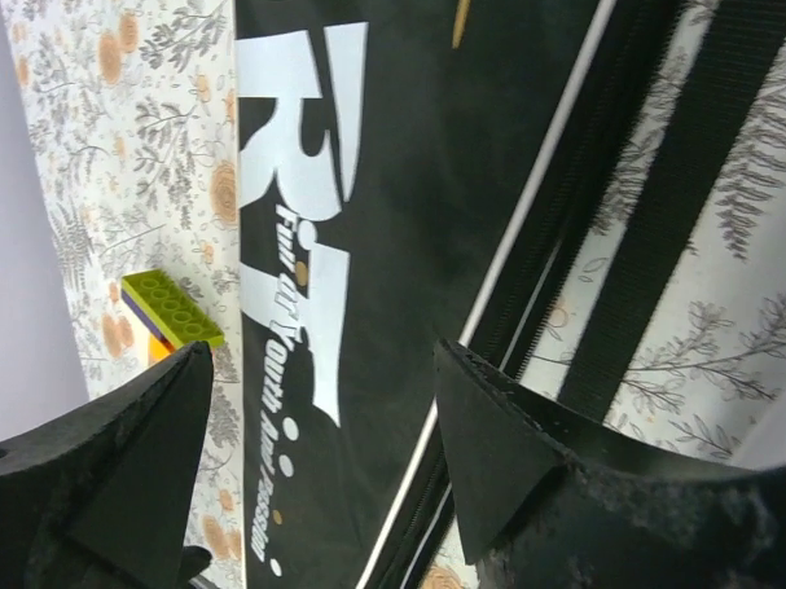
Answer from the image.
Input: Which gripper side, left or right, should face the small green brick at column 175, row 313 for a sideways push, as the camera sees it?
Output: left
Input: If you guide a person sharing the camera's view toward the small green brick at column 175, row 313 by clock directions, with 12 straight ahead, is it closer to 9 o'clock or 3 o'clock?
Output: 9 o'clock
